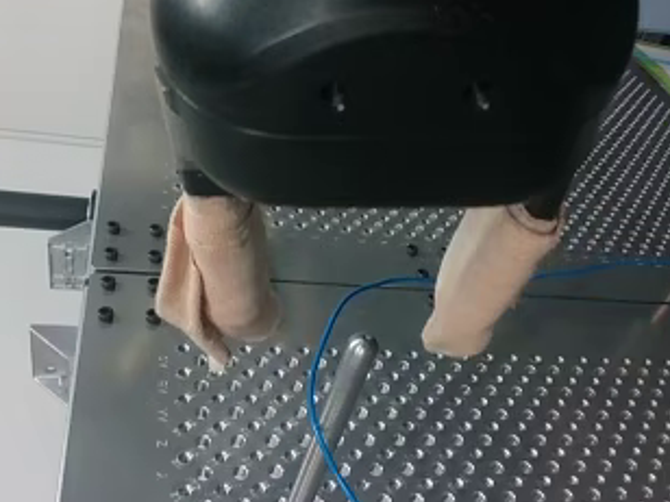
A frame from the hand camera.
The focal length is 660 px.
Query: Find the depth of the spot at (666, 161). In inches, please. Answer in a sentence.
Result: The estimated depth of the spot at (666, 161) from the camera is 32.8 inches.
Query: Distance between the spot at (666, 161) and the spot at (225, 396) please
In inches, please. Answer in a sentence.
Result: distance from the spot at (666, 161) to the spot at (225, 396) is roughly 26.5 inches
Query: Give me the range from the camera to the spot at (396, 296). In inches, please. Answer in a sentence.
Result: The camera sees the spot at (396, 296) at a depth of 20.2 inches.
